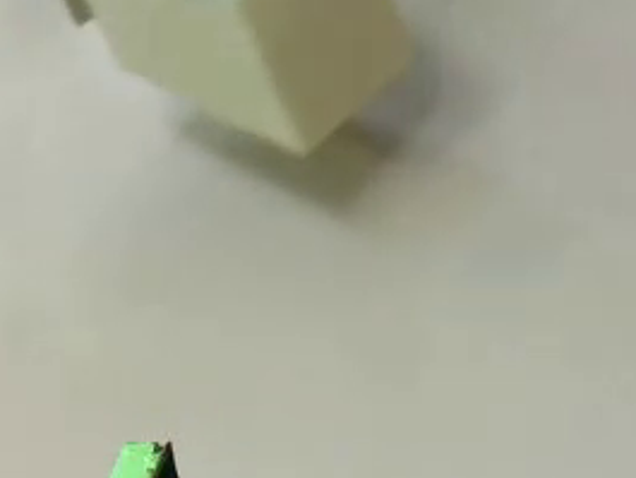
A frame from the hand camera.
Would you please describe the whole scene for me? A pale yellowish, angular, box-like object is partly visible at the top of the photo, casting a soft shadow on a plain light grey surface. A bright green tip with a dark edge, probably part of the gripper, pokes in at the bottom left. The picture is rather blurry, and most of the surface is empty.
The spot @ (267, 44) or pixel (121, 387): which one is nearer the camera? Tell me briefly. The spot @ (267, 44) is the nearer one.
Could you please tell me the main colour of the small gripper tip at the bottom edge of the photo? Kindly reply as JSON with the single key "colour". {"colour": "green"}
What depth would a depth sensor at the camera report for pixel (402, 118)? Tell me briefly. The depth is 47.8 centimeters.
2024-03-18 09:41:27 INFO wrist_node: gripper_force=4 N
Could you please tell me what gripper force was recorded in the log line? The recorded gripper force was 4 N.
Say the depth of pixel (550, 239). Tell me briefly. It's 38.7 centimeters away.
